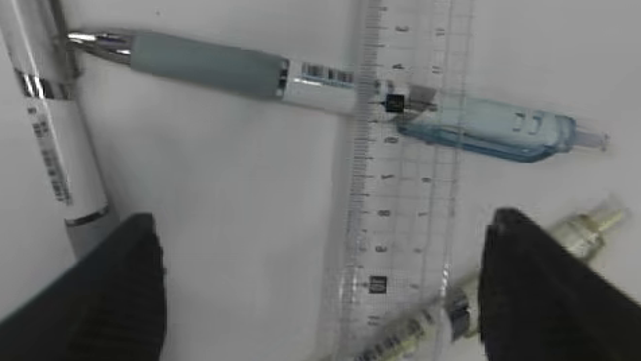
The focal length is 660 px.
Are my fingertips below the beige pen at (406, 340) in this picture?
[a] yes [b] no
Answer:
[b] no
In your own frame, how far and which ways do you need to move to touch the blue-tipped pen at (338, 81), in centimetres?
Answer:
Right 0.6 centimeters, up 0.2 centimeters, forward 6.3 centimeters.
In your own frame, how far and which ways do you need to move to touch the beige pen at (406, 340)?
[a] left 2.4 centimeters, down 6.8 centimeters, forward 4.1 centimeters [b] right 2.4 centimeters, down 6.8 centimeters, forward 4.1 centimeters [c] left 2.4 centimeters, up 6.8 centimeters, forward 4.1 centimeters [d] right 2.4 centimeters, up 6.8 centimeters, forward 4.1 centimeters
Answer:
[b] right 2.4 centimeters, down 6.8 centimeters, forward 4.1 centimeters
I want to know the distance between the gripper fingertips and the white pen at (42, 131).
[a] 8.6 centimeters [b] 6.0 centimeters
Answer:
[a] 8.6 centimeters
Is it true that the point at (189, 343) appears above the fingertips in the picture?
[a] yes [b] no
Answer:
[b] no
